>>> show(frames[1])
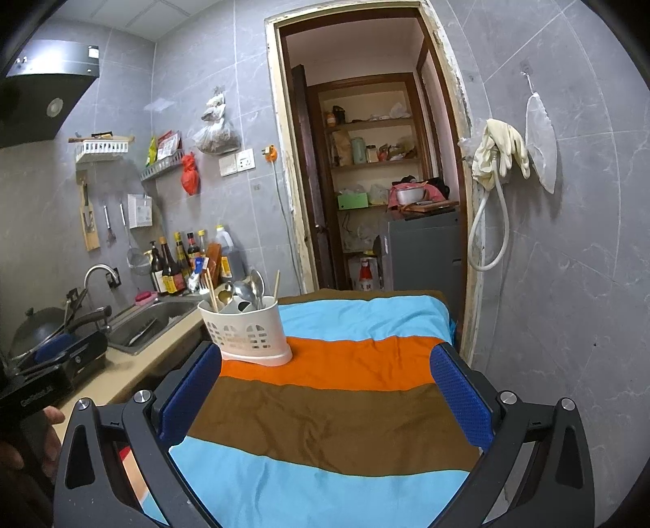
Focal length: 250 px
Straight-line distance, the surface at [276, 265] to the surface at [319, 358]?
Around 25.7 inches.
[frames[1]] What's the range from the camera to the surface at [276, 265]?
Around 42.0 inches.
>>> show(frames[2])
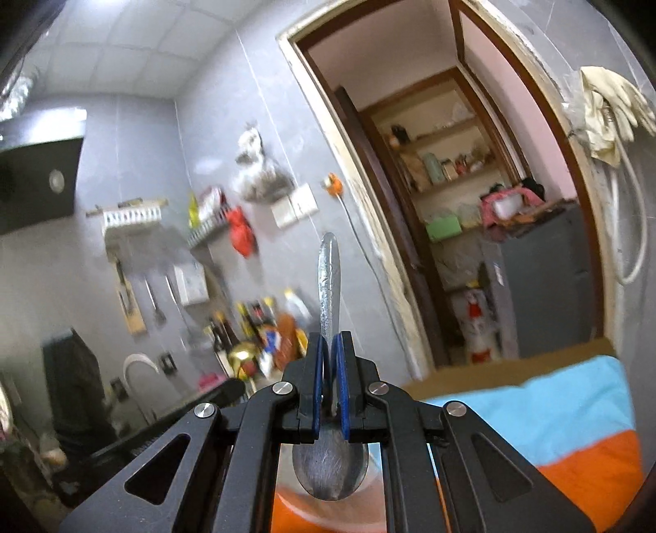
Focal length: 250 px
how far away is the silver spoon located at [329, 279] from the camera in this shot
Around 5.5 inches.
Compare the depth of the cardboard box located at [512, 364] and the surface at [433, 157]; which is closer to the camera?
The cardboard box located at [512, 364].
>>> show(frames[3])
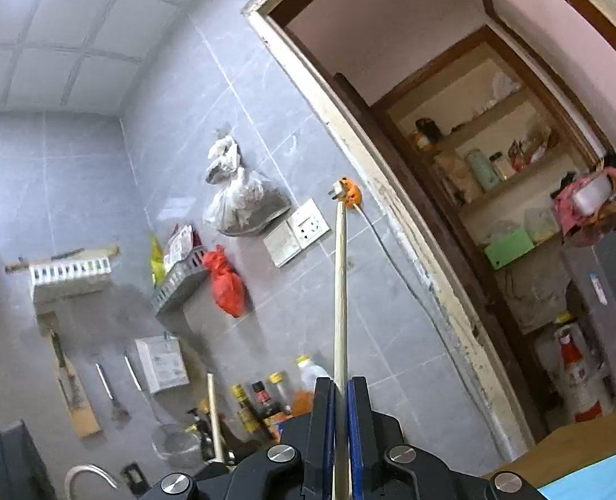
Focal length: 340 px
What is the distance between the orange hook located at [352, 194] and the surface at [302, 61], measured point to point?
Around 16.0 inches.
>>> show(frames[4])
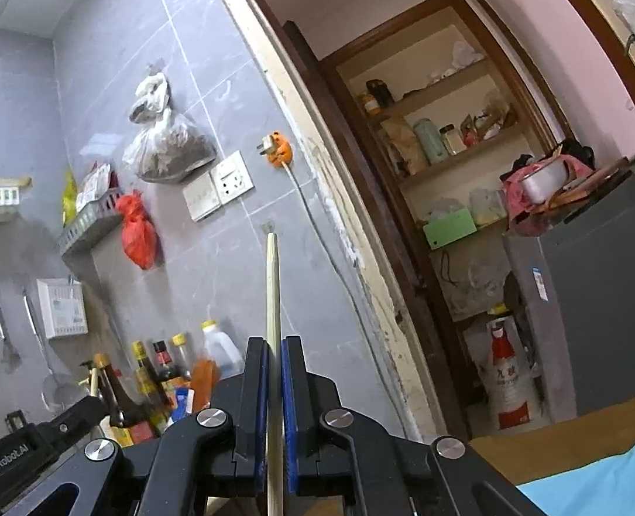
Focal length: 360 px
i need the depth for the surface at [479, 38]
Around 59.0 inches.
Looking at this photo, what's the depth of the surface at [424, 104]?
Around 70.7 inches.
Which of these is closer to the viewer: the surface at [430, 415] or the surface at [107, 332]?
The surface at [430, 415].
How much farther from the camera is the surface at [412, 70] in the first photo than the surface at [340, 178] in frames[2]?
33.2 inches.
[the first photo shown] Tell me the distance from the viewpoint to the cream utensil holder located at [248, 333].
Around 17.6 inches.
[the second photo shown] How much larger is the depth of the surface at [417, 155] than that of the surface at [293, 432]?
Around 66.1 inches.
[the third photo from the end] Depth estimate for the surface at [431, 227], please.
Around 65.8 inches.
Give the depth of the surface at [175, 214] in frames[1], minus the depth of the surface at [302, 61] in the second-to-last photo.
12.0 inches.
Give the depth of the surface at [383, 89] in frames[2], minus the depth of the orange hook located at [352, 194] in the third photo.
35.9 inches.
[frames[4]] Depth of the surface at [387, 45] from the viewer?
Around 69.3 inches.
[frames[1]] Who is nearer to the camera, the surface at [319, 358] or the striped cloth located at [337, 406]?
The striped cloth located at [337, 406].
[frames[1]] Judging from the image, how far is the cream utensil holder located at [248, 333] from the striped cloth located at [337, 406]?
Around 8.4 inches.
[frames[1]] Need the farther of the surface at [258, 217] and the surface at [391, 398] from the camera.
The surface at [258, 217].
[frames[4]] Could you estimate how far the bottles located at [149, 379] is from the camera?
Around 30.1 inches.
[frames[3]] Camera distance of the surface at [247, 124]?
Around 34.2 inches.
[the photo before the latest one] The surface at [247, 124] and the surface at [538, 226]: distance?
Around 60.3 inches.
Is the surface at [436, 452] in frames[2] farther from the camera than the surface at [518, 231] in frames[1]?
No.
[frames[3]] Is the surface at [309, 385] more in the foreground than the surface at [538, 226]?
Yes.
